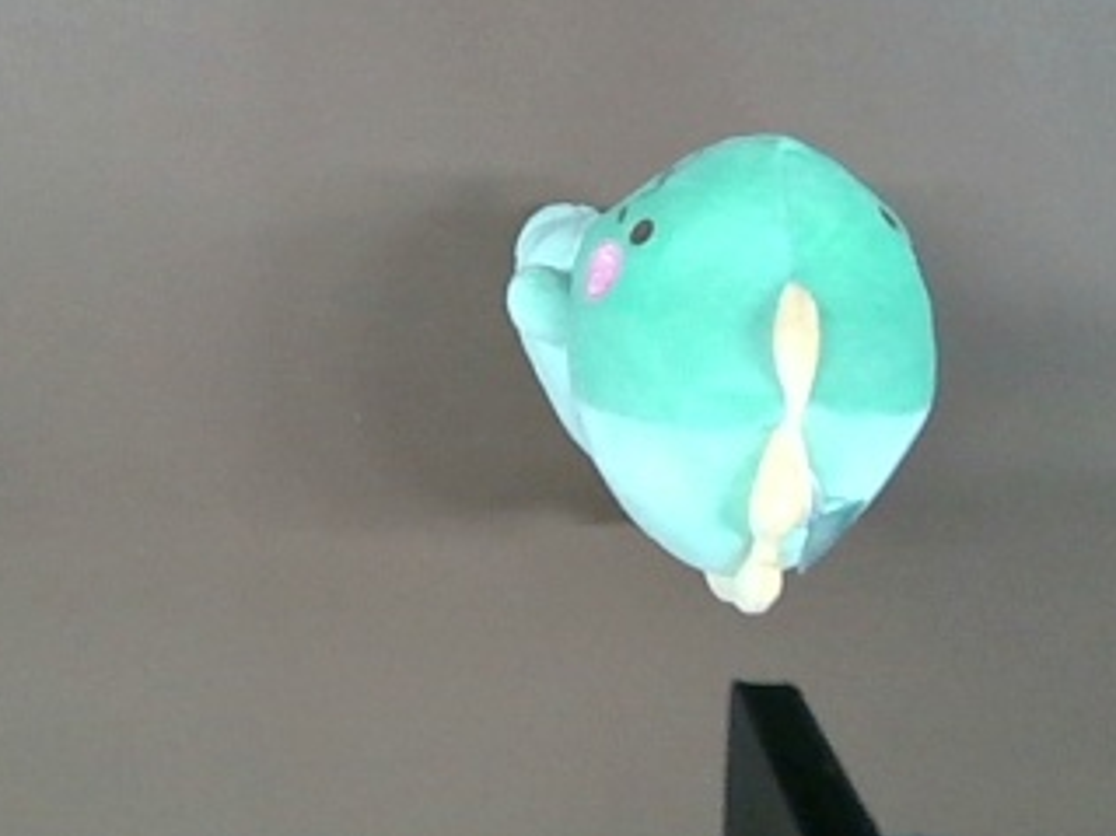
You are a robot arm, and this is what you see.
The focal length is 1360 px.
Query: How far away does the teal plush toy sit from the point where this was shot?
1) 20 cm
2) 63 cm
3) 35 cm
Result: 3
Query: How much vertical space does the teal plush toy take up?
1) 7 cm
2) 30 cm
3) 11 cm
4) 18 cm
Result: 4
